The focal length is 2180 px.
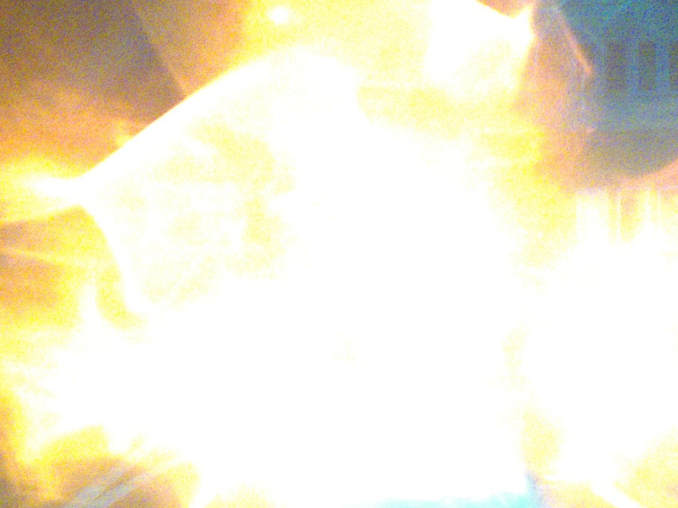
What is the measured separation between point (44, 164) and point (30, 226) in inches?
62.7

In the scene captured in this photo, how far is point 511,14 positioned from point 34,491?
4091 cm

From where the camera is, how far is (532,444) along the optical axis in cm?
800

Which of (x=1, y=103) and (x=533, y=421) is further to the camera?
(x=1, y=103)

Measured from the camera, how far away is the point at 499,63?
53.7 metres

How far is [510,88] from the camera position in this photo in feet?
176

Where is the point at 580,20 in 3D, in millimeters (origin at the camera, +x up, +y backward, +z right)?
(5673, -53136, 5913)

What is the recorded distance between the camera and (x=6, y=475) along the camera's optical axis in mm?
14754

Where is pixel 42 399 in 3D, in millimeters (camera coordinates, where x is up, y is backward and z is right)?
(-3680, -55294, -7496)

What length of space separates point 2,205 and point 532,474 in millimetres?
48528

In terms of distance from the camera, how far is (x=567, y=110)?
53.3m

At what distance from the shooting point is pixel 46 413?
5496 cm

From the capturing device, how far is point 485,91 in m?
53.8

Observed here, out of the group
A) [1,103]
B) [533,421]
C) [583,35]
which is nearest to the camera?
[533,421]

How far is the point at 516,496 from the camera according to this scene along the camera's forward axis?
26.1 feet

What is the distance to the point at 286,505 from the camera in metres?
8.05

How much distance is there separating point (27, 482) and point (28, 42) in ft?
202

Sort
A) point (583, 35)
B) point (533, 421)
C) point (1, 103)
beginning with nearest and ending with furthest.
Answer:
1. point (533, 421)
2. point (583, 35)
3. point (1, 103)

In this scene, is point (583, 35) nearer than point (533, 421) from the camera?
No

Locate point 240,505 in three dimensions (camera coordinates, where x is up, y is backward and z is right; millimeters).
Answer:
(-930, -8072, -367)

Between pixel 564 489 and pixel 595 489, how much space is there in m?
0.12

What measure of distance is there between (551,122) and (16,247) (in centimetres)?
1379

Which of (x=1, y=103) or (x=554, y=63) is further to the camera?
(x=1, y=103)
